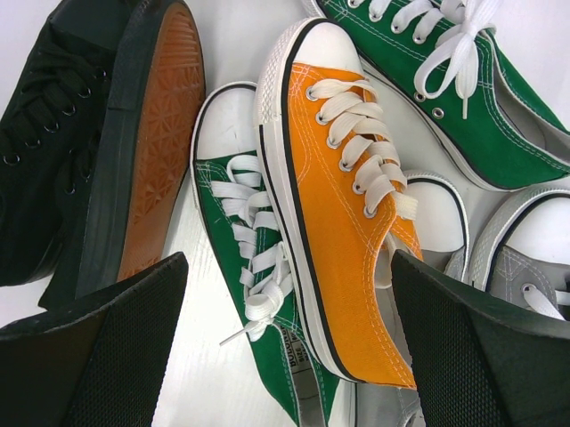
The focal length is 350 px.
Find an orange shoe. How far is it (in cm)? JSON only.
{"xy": [335, 180], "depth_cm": 21.3}
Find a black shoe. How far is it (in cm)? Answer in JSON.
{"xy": [119, 186], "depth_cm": 20.8}
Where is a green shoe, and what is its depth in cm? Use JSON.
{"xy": [511, 142], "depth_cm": 22.9}
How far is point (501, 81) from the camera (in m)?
0.227
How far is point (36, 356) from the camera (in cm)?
6.2
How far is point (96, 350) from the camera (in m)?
0.081
